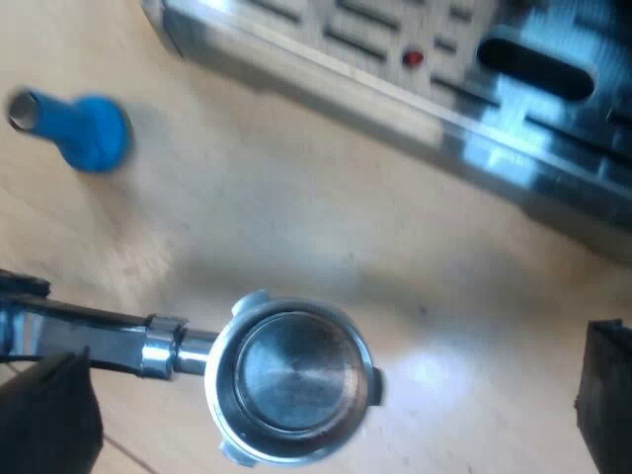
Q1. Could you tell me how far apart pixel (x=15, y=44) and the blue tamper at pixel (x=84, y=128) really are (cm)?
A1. That's roughly 10.1 cm.

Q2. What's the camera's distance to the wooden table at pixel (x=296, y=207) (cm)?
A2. I'd estimate 36.1 cm.

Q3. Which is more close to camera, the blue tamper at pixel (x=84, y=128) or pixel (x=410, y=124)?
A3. Pixel (x=410, y=124) is nearer the lens.

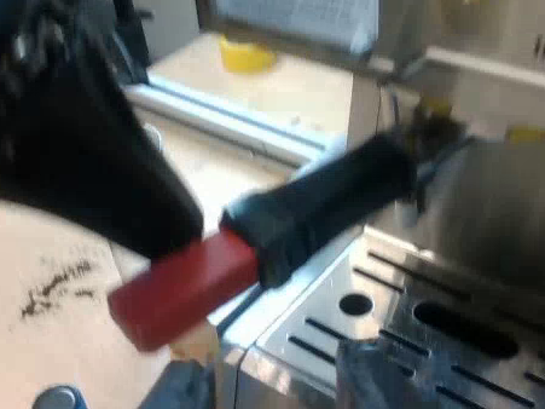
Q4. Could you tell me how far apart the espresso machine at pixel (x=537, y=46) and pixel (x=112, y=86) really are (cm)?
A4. That's roughly 12.1 cm.

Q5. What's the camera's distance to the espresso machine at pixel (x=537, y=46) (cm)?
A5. I'd estimate 21.4 cm.

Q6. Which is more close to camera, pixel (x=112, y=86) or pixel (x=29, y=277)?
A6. Pixel (x=112, y=86) is nearer the lens.

